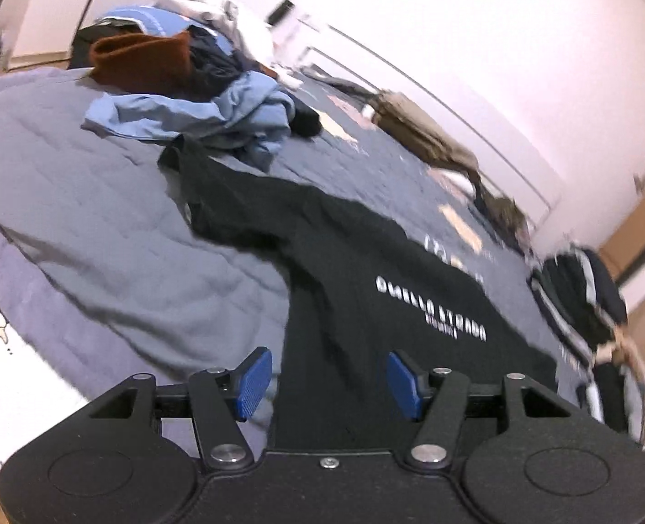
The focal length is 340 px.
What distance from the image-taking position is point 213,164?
0.354m

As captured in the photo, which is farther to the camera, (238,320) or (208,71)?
(208,71)

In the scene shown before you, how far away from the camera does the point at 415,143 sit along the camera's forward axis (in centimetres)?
152.0

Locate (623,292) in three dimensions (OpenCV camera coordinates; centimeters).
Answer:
(189.3, 17.5, 152.3)

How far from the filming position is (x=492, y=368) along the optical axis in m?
0.450

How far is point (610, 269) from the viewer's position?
63.69 inches

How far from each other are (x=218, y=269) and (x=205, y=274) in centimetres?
1.5

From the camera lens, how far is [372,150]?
3.477 feet

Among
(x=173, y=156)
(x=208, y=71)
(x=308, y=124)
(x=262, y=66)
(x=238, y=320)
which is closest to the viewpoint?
(x=238, y=320)

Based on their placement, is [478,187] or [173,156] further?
[478,187]

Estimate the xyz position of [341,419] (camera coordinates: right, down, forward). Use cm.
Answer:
(1.4, 12.0, 24.1)

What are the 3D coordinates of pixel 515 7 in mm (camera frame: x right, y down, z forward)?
(1130, -1531, 1352)

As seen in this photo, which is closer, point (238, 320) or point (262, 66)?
point (238, 320)

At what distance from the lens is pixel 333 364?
0.278 m

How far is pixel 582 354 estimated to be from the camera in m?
0.869

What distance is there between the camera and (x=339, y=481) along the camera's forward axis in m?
0.053

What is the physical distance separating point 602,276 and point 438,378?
1.170 metres

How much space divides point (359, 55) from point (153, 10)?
1.273 m

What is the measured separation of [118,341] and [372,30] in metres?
2.010

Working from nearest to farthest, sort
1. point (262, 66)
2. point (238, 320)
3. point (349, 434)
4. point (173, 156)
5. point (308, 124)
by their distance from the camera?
point (349, 434), point (238, 320), point (173, 156), point (308, 124), point (262, 66)

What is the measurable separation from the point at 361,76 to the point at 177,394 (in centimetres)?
197.3

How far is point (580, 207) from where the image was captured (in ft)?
5.864

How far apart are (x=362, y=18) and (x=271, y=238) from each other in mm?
1894
